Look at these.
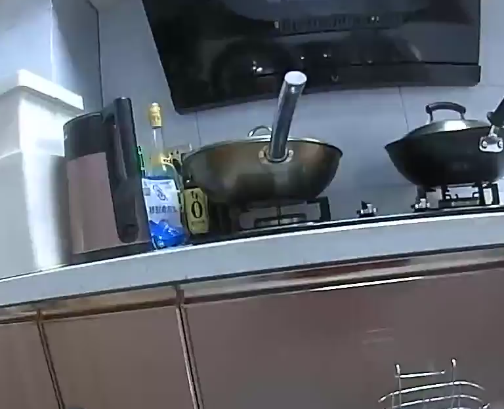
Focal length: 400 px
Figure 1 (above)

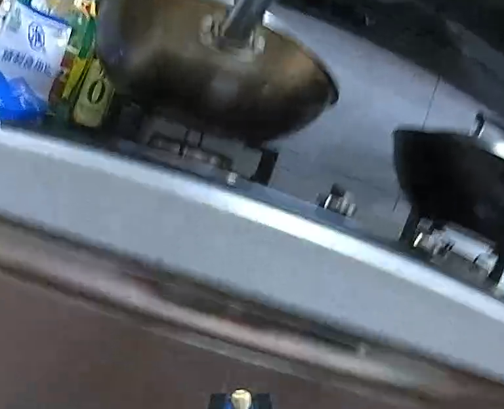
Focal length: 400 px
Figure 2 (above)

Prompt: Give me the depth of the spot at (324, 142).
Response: From the lens, the spot at (324, 142) is about 79.7 centimeters away.

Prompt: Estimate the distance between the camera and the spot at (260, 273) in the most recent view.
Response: The range from the camera to the spot at (260, 273) in the most recent view is 21.3 centimeters.

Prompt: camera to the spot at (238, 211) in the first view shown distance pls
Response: Along the camera's viewing axis, the spot at (238, 211) in the first view shown is 97.8 centimeters out.

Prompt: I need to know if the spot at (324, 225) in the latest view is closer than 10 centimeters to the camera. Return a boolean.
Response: False

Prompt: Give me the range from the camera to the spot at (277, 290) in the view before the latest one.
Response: The photo places the spot at (277, 290) in the view before the latest one at a depth of 55.6 centimeters.

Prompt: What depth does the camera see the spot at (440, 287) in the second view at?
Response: From where the picture was taken, the spot at (440, 287) in the second view is about 22.3 centimeters away.

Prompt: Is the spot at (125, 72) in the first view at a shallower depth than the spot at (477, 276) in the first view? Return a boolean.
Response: False

